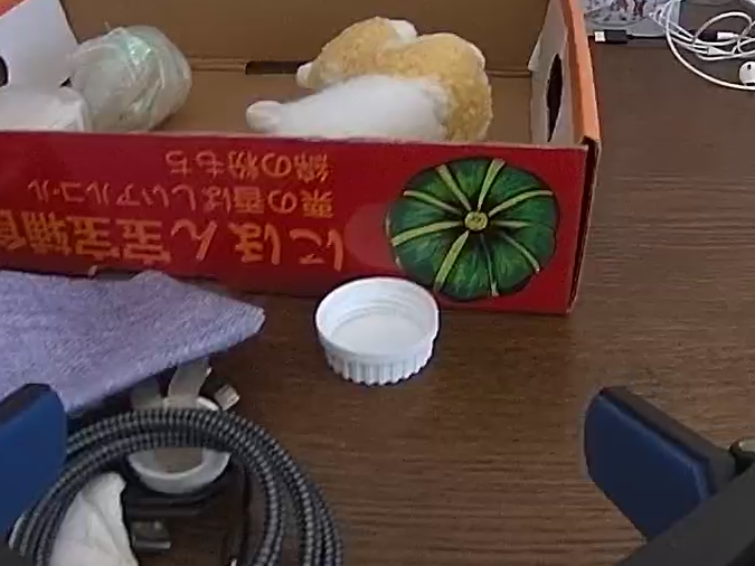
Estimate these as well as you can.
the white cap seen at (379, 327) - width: 4.0 centimetres
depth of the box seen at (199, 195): 29.9 centimetres
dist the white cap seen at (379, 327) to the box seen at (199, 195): 8.0 centimetres
